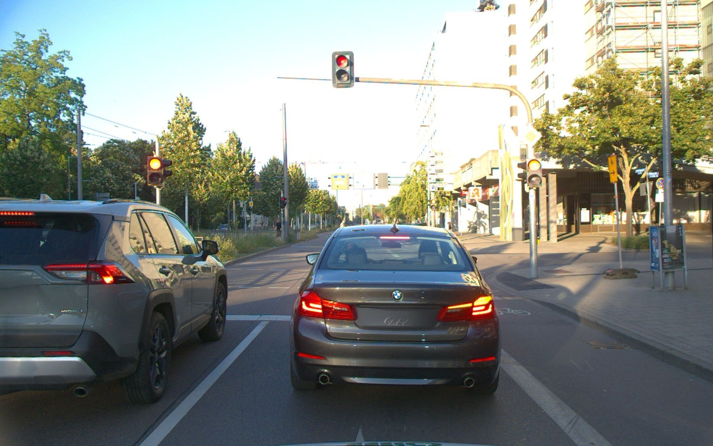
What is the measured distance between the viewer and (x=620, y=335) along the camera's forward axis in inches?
322

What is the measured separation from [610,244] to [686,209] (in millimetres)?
20079

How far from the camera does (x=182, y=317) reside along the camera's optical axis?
5.73 meters

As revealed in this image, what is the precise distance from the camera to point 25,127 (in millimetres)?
62981

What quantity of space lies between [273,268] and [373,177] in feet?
183

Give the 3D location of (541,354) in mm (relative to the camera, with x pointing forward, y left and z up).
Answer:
(7072, -2114, -1514)

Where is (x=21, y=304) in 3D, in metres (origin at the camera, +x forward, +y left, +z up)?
(4.12, 2.34, -0.56)

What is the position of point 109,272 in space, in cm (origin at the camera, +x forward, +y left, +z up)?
(434, 183, -36)

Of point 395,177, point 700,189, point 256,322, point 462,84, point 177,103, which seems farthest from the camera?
point 395,177

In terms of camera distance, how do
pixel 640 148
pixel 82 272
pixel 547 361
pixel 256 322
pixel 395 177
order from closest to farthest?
pixel 82 272, pixel 547 361, pixel 256 322, pixel 640 148, pixel 395 177

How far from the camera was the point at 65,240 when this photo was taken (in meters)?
4.42

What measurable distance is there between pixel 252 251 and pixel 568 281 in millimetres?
16458

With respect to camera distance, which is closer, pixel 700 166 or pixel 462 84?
pixel 462 84

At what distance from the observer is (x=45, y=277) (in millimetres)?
4141

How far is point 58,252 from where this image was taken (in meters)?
4.31

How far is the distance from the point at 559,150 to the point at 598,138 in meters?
2.65

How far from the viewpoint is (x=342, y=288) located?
180 inches

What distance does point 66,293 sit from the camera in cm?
420

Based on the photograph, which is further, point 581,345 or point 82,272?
point 581,345

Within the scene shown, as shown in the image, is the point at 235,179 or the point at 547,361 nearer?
the point at 547,361

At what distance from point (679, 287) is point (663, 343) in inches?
236

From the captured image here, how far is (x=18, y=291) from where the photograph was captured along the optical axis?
4225mm

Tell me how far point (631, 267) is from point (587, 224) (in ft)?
105
